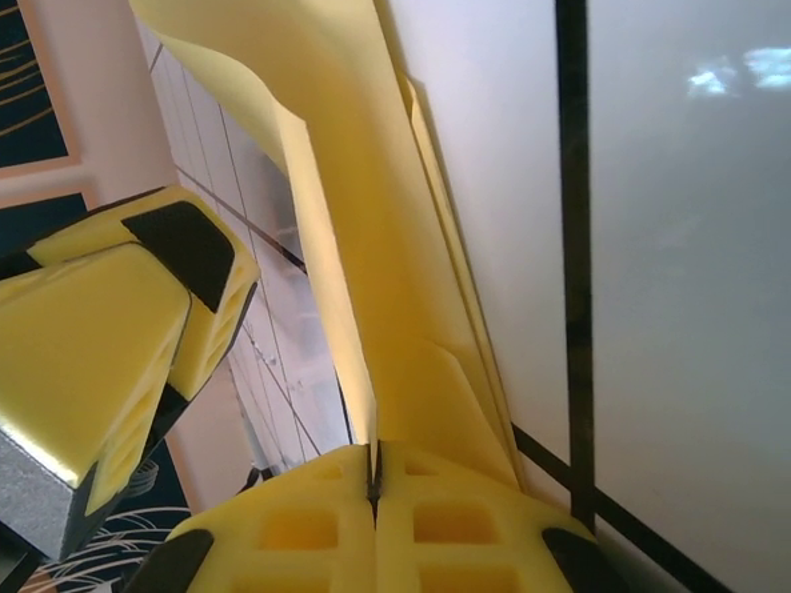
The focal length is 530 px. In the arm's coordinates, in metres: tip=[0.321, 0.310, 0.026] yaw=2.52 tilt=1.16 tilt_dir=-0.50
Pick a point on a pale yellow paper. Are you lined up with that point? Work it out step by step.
Pale yellow paper: at (279, 33)
Where the gripper would land if lowered straight down: (448, 444)
Error right in the picture ≈ -0.049 m
Error up in the picture ≈ 0.065 m
Picture right, in the arm's axes = (cos(yaw), sin(yaw)) = (cos(2.52), sin(2.52)) = (-0.813, 0.582)
Picture up, in the arm's axes = (-sin(yaw), cos(yaw)) = (-0.582, -0.813)
Move = error right × picture right + error up × picture up = -0.049 × (-0.813, 0.582) + 0.065 × (-0.582, -0.813) = (0.002, -0.081) m
Target = tip + move = (0.321, 0.310) + (0.002, -0.081) = (0.323, 0.229) m
Length of the move = √(0.002² + (-0.081)²) = 0.081 m
Lined up (within 0.02 m)? 0.081 ≥ 0.02, so no
